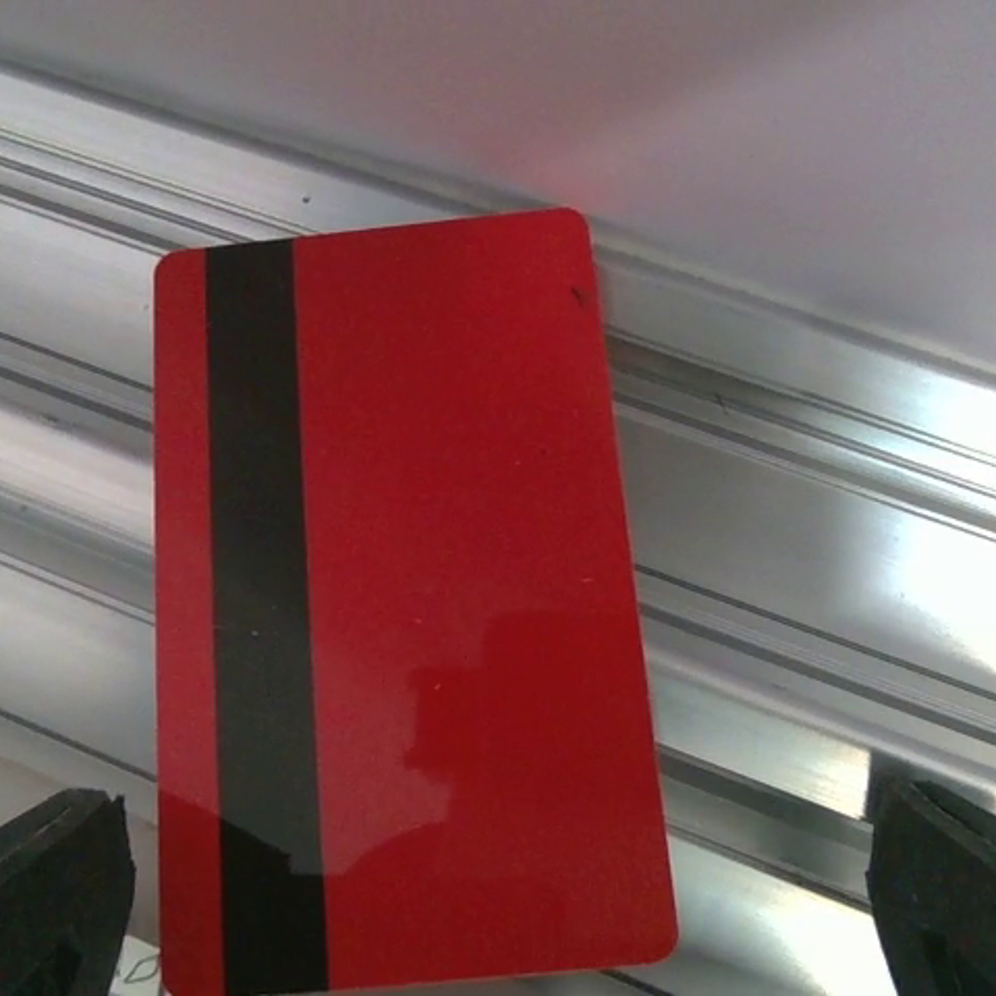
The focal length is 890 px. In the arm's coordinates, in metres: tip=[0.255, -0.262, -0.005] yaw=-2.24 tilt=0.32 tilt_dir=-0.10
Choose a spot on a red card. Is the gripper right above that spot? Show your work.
Red card: at (411, 772)
Where the gripper would land: (509, 822)
Offset right in the image ≈ -0.010 m
Offset up in the image ≈ 0.006 m
Image right, in the arm's axes = (cos(yaw), sin(yaw)) = (cos(-2.24), sin(-2.24)) = (-0.620, -0.784)
Image up, in the arm's axes = (-sin(yaw), cos(yaw)) = (0.784, -0.620)
Move = offset right × image right + offset up × image up = -0.010 × (-0.620, -0.784) + 0.006 × (0.784, -0.620) = (0.011, 0.004) m
Goal = tip + move = (0.255, -0.262) + (0.011, 0.004) = (0.266, -0.258) m
Distance to move = √(0.011² + 0.004²) = 0.012 m
Lined up (within 0.02 m)? 0.012 < 0.02, so yes
